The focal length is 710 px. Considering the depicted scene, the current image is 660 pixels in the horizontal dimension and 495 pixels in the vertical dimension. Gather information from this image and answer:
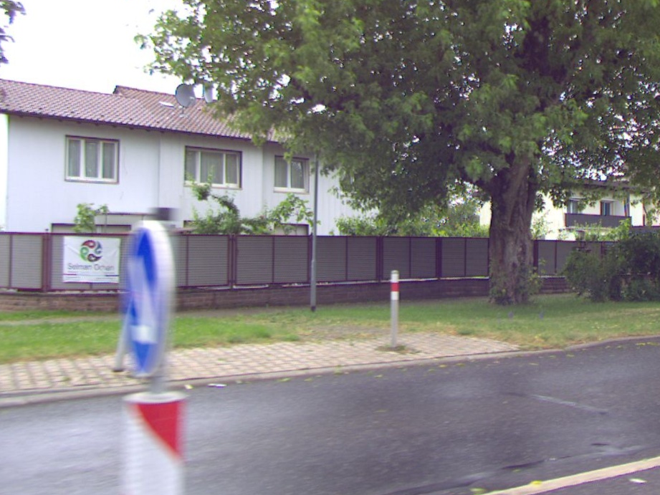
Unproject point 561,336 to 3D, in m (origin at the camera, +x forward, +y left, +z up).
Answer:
(8.87, -2.98, -1.10)

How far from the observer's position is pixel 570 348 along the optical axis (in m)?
8.46

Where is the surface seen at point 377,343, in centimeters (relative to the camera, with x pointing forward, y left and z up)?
(834, -57, -109)

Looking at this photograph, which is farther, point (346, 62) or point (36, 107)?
point (36, 107)

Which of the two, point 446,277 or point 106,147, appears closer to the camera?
point 446,277

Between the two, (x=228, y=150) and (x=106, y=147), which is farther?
(x=228, y=150)

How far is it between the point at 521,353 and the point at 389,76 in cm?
770

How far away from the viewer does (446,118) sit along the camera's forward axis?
13.2 m

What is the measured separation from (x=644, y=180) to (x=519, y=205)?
18.4ft

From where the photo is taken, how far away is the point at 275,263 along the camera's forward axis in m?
18.7

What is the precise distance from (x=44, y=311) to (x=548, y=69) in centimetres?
1136

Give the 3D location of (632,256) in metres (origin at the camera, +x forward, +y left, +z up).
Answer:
(18.84, -8.36, -0.25)

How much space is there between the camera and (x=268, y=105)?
1245cm

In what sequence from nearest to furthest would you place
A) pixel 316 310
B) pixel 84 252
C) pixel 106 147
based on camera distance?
pixel 316 310 → pixel 84 252 → pixel 106 147

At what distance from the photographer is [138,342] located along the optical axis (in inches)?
327

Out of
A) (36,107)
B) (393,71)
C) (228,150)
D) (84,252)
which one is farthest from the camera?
(228,150)

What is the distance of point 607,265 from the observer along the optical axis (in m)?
19.1

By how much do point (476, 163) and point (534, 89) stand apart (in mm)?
2195

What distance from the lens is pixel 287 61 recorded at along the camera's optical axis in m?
12.0

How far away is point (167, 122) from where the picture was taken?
91.2 ft

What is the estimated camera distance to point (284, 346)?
8.14 m

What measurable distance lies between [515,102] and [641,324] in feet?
15.1

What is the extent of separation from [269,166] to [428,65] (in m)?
19.7
